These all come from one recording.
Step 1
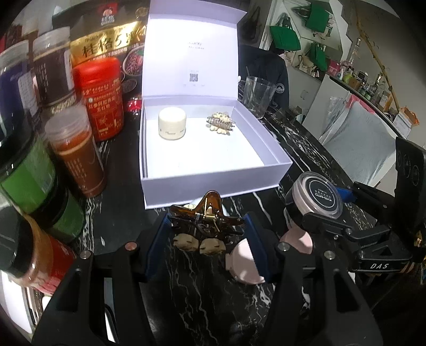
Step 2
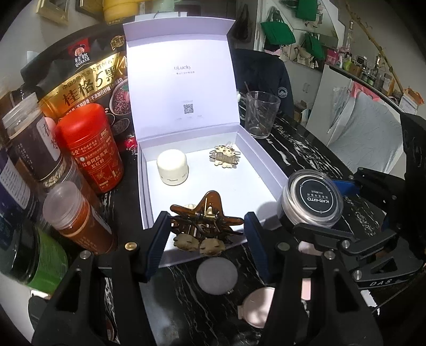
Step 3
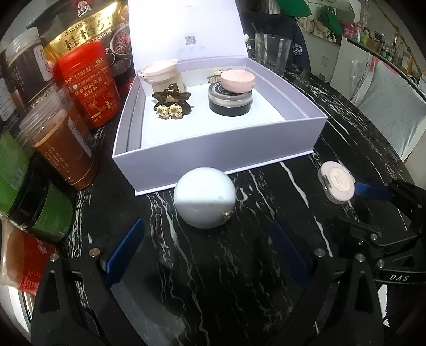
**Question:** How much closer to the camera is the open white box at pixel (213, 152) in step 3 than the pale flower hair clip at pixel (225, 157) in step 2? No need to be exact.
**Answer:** 0.17 metres

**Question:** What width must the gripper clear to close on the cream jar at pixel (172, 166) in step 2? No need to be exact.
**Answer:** Around 0.05 metres

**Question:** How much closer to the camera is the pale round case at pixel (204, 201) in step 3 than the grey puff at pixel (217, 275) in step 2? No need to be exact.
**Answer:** 0.04 metres

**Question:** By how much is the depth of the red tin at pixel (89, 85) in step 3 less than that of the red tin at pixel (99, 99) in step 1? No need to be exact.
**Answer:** 0.03 metres

